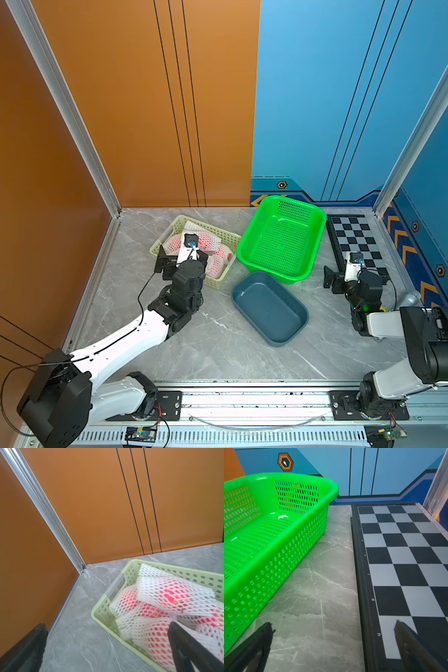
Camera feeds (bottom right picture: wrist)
Q: Compute the depth of the chessboard seen at <420, 564> in camera coordinates. Give it in inches.
A: 7.5 in.
Q: Compute the depth of pixel <431, 523> in camera coordinates. Give it in inches.
A: 10.0 in.
Q: Compute the depth of pixel <418, 554> in camera coordinates. Give it in inches.
A: 8.0 in.
Q: Compute the depth of pixel <339, 581> in camera coordinates. Give it in inches.
A: 8.6 in.
Q: Compute the depth of pixel <399, 572> in camera coordinates. Give it in inches.
A: 7.2 in.
